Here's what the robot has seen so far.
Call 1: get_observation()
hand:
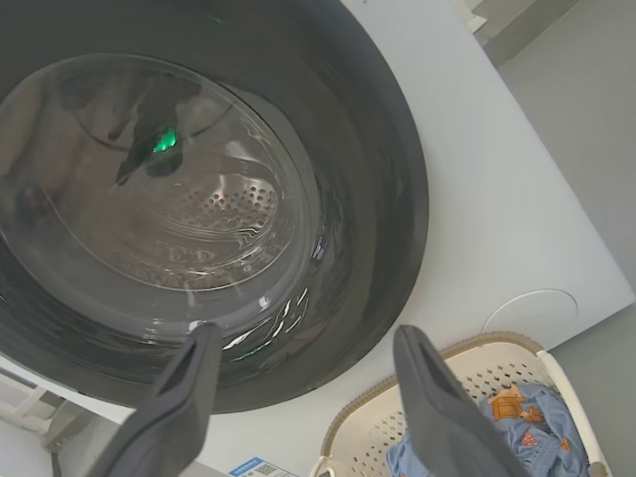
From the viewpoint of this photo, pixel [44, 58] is 32.2 cm away.
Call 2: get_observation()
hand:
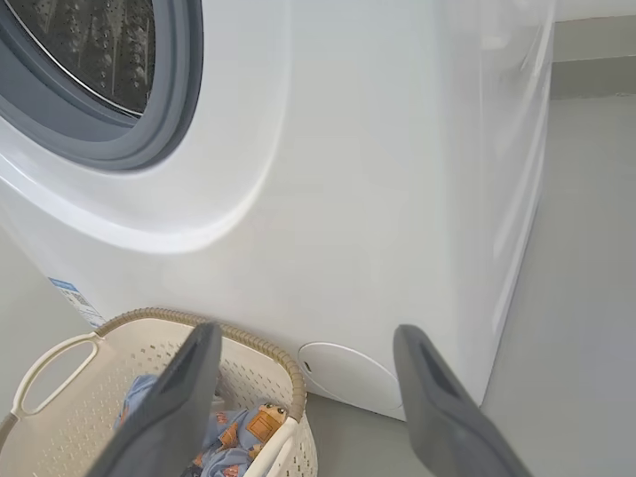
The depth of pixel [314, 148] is 26.3 cm.
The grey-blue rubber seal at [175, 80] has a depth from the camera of 30.0 cm.
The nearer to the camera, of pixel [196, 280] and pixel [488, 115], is pixel [488, 115].
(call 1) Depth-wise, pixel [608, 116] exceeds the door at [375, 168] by 42.6 cm.
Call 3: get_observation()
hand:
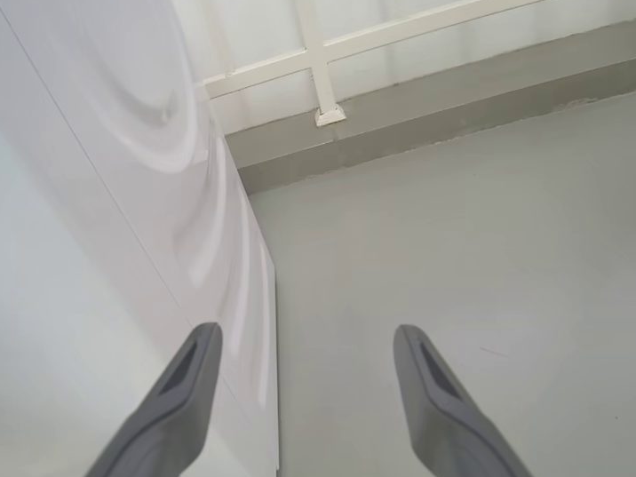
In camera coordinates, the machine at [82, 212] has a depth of 24.0 cm.
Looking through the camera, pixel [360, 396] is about 55.2 cm away.
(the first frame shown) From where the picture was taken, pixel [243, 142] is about 40.2 cm away.
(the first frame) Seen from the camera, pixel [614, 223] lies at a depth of 62.9 cm.
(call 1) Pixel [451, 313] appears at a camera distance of 49.1 cm.
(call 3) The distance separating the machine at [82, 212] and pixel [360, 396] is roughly 42.5 cm.
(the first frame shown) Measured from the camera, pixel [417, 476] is 44.0 cm away.
